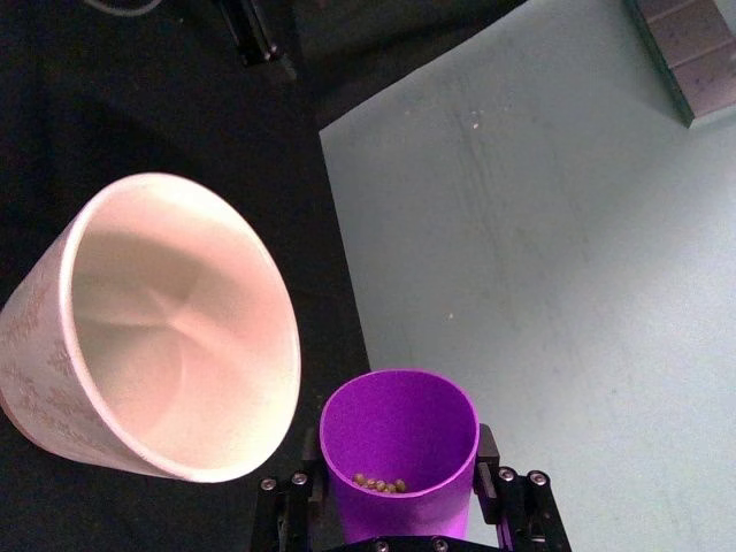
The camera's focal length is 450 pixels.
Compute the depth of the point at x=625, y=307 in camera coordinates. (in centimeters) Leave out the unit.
66.9
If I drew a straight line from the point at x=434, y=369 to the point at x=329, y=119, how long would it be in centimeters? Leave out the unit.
48.9
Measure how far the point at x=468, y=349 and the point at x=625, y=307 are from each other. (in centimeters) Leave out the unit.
24.2
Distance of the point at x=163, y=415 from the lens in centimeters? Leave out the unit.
23.8
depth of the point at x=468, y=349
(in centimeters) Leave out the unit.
75.2
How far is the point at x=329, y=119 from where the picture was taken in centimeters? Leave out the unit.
83.2
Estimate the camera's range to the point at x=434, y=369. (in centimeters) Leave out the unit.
77.2
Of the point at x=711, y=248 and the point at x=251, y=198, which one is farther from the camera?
point at x=711, y=248
